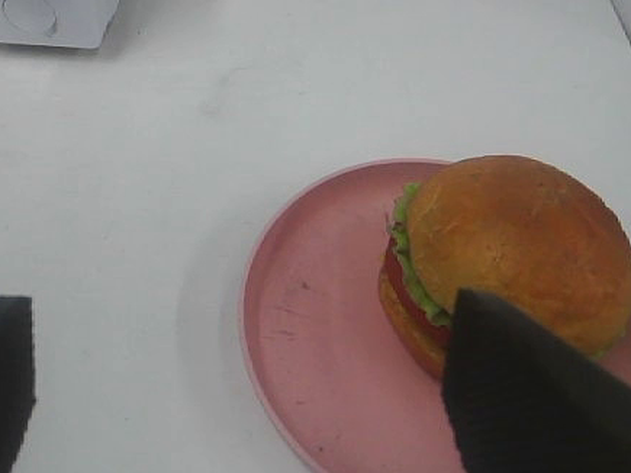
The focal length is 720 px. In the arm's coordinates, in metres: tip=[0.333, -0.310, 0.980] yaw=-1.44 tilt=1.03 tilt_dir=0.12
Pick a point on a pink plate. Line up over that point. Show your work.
Pink plate: pixel (314, 346)
Going straight down, the gripper lands: below the picture
Offset right in the picture ≈ 0.049 m
Offset up in the picture ≈ 0.106 m
Picture right, in the arm's axes = (cos(yaw), sin(yaw)) = (cos(-1.44), sin(-1.44)) = (0.130, -0.991)
Picture up, in the arm's axes = (-sin(yaw), cos(yaw)) = (0.991, 0.130)
Move = offset right × picture right + offset up × picture up = 0.049 × (0.130, -0.991) + 0.106 × (0.991, 0.130) = (0.111, -0.035) m
Goal = tip + move = (0.333, -0.310) + (0.111, -0.035) = (0.444, -0.345) m
Length of the move = √(0.111² + (-0.035)²) = 0.116 m
Lined up already (within 0.02 m)? 0.116 ≥ 0.02, so no
